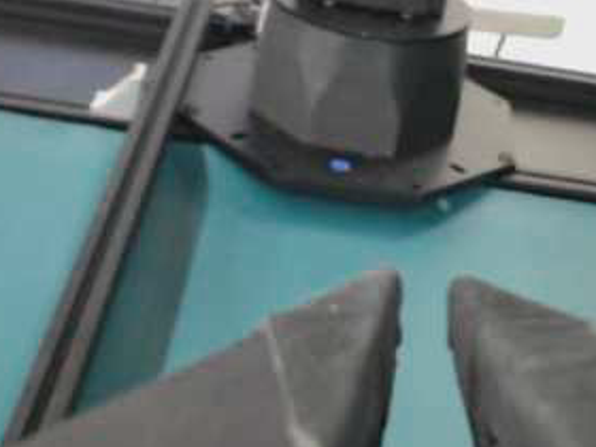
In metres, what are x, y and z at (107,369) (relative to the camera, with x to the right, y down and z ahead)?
(-0.087, 0.067, 0.638)

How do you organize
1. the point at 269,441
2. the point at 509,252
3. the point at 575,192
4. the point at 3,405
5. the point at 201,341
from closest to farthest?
the point at 269,441, the point at 3,405, the point at 201,341, the point at 509,252, the point at 575,192

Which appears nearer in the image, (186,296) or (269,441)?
(269,441)

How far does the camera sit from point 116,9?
97.2 cm

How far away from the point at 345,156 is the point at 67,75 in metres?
0.21

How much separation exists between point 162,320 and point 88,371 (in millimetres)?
88

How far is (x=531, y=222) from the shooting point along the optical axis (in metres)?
0.81

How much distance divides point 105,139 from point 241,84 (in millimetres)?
97

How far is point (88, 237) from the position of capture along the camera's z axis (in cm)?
67.4

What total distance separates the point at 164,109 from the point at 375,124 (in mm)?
120

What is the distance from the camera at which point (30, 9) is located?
3.193 feet

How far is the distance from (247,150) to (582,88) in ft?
0.93

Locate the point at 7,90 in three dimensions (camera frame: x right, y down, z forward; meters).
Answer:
(-0.178, -0.082, 0.870)

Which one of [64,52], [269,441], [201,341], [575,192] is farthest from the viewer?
[64,52]

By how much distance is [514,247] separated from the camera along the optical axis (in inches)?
30.75

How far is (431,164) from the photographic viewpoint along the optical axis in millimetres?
814

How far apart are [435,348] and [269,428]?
599 millimetres

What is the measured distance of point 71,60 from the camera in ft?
3.03

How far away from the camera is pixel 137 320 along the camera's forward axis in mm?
675

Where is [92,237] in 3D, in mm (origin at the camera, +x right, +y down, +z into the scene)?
(-98, 7, 671)

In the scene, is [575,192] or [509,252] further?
[575,192]

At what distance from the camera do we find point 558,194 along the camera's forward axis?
0.84 m
